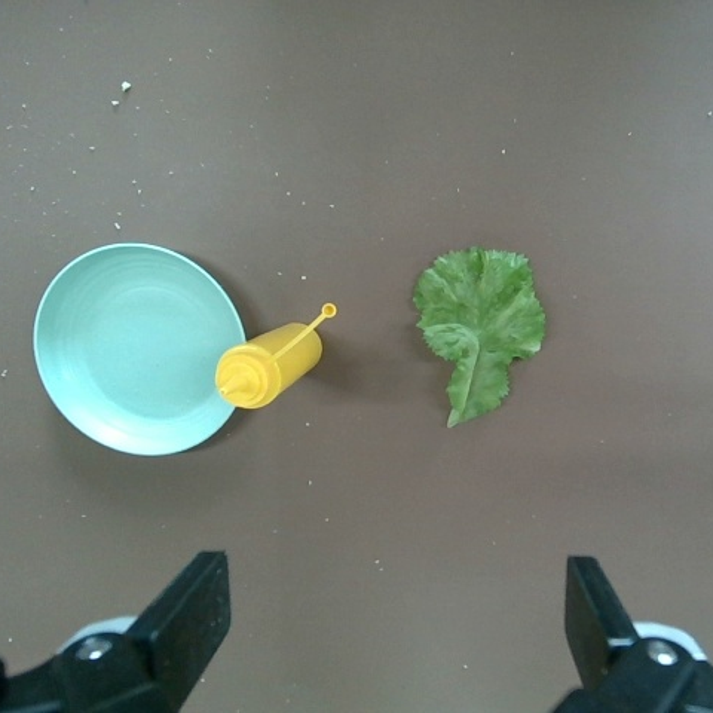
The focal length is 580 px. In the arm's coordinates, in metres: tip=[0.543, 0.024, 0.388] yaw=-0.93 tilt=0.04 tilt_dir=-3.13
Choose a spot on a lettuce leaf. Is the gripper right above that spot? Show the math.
Lettuce leaf: pixel (482, 323)
Going straight down, the gripper lands at: (434, 361)
Offset right in the image ≈ 0.044 m
Offset up in the image ≈ 0.037 m
Image right, in the arm's axes = (cos(yaw), sin(yaw)) = (cos(-0.93), sin(-0.93)) = (0.598, -0.802)
Image up, in the arm's axes = (-sin(yaw), cos(yaw)) = (0.802, 0.598)
Move = offset right * image right + offset up * image up = 0.044 * (0.598, -0.802) + 0.037 * (0.802, 0.598) = (0.056, -0.013) m
Target = tip + move = (0.543, 0.024) + (0.056, -0.013) = (0.599, 0.011) m
Distance to move = sqrt(0.056^2 + (-0.013)^2) = 0.057 m
Lined up (within 0.02 m)? 0.057 >= 0.02, so no
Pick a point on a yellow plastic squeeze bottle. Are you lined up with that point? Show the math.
Yellow plastic squeeze bottle: pixel (256, 370)
Going straight down, the gripper lands at: (434, 361)
Offset right in the image ≈ -0.120 m
Offset up in the image ≈ 0.018 m
Image right, in the arm's axes = (cos(yaw), sin(yaw)) = (cos(-0.93), sin(-0.93)) = (0.598, -0.802)
Image up, in the arm's axes = (-sin(yaw), cos(yaw)) = (0.802, 0.598)
Move = offset right * image right + offset up * image up = -0.120 * (0.598, -0.802) + 0.018 * (0.802, 0.598) = (-0.057, 0.107) m
Target = tip + move = (0.543, 0.024) + (-0.057, 0.107) = (0.486, 0.131) m
Distance to move = sqrt((-0.057)^2 + 0.107^2) = 0.121 m
Lined up (within 0.02 m)? 0.121 >= 0.02, so no
